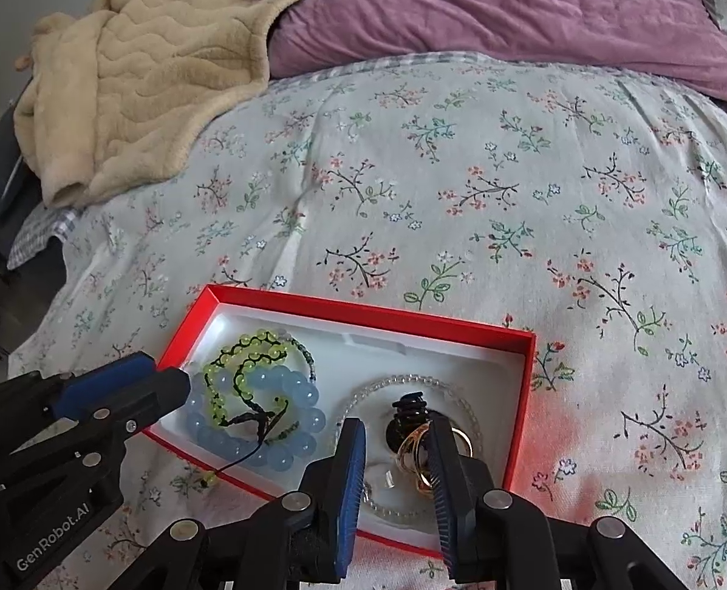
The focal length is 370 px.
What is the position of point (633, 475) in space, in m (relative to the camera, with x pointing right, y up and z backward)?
(0.128, -0.084, -0.128)

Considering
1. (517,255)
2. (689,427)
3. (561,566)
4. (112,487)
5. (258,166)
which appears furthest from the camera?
(258,166)

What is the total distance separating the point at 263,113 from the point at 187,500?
0.411m

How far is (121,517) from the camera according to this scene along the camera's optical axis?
17.7 cm

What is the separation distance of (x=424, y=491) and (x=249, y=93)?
0.578m

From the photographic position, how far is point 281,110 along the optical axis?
0.395m

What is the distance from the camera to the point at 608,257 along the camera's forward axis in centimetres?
20.5

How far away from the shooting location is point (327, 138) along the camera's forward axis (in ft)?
1.095

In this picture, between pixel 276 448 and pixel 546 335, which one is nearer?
pixel 276 448

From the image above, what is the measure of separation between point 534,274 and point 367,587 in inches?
7.89

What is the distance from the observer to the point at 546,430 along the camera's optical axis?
0.160 meters

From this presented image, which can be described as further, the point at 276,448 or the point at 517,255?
the point at 517,255

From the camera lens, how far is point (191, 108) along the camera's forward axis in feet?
1.615

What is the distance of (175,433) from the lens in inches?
6.44

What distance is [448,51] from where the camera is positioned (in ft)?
1.375

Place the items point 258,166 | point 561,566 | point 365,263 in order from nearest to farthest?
point 561,566, point 365,263, point 258,166

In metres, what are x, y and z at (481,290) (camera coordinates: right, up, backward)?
(0.072, 0.004, -0.221)

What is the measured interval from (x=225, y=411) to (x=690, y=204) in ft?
1.151

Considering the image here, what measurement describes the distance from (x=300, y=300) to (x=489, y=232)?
139 mm

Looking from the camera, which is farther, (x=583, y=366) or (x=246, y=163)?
(x=246, y=163)

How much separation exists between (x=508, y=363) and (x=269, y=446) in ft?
0.359

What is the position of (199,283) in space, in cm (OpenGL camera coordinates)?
(-13.7, 1.2, -29.2)

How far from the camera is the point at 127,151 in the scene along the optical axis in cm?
50.1
